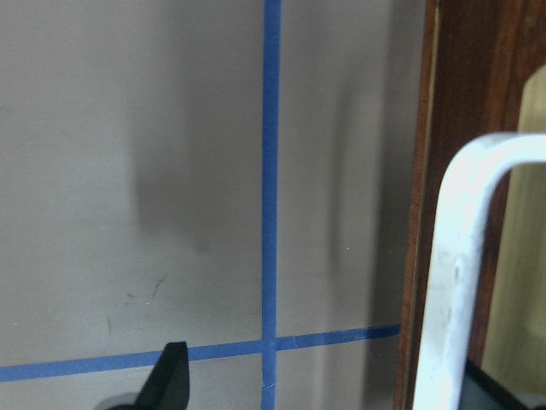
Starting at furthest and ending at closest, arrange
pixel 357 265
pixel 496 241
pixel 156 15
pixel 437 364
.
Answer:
pixel 357 265
pixel 156 15
pixel 496 241
pixel 437 364

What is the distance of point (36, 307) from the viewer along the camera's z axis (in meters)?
0.236

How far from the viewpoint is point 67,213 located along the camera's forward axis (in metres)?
0.229

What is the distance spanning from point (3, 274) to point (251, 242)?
0.477 feet

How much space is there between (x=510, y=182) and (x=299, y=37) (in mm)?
145

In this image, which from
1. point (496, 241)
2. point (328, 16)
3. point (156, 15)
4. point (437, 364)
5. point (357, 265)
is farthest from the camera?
point (357, 265)

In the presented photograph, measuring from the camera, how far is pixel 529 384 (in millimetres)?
176

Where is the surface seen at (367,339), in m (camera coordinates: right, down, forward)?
(0.069, 0.100, 0.298)

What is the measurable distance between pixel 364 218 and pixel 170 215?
131 mm

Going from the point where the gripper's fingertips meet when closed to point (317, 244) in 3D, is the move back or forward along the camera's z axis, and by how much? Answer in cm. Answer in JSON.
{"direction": "forward", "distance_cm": 11.1}

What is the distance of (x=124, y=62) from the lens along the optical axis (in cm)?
21.9

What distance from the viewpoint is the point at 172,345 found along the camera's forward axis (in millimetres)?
141

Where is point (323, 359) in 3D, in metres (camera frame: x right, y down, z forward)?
(0.036, 0.113, 0.293)

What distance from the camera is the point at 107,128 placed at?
0.737 feet

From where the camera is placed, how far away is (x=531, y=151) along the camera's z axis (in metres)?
0.130

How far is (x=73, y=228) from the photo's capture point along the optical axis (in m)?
0.232

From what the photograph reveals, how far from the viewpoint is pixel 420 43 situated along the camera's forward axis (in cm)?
25.9

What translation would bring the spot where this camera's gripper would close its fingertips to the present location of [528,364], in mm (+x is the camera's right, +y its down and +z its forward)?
(100, 13, 15)

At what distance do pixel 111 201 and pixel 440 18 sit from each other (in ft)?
0.745

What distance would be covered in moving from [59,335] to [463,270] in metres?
0.233

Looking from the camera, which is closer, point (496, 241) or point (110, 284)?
point (496, 241)

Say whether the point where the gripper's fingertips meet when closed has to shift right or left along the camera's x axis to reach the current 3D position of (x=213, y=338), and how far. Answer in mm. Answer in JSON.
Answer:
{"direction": "left", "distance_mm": 54}

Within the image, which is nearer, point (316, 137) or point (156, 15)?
point (156, 15)

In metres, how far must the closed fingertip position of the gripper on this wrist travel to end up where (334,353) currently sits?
0.147

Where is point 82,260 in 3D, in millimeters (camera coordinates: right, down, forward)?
(-115, 32, 237)

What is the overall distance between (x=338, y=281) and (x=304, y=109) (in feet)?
0.399

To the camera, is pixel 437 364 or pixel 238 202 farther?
pixel 238 202
